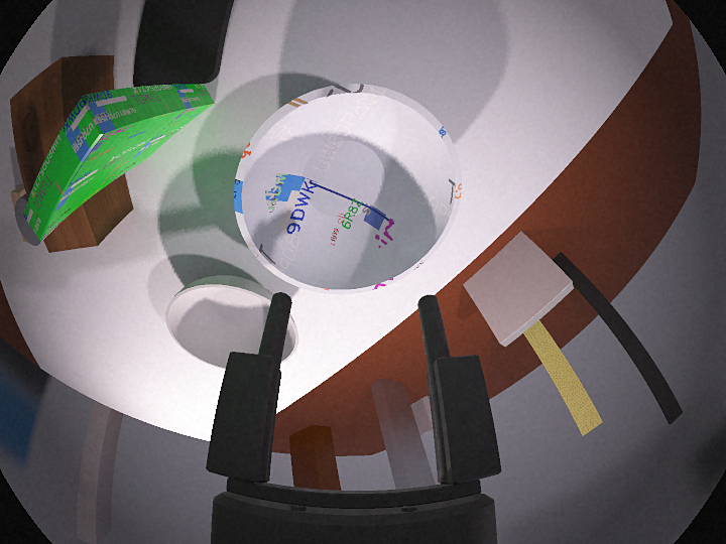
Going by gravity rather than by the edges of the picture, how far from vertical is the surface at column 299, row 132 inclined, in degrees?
45
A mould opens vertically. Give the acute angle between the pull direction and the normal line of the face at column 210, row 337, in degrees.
50
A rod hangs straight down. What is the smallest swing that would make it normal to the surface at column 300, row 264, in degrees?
68
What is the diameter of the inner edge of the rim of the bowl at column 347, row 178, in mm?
134
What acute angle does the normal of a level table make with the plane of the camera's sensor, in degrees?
49
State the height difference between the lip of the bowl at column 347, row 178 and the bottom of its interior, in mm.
48
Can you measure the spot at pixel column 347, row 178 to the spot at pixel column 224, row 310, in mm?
188
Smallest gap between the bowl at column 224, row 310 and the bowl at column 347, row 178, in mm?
32
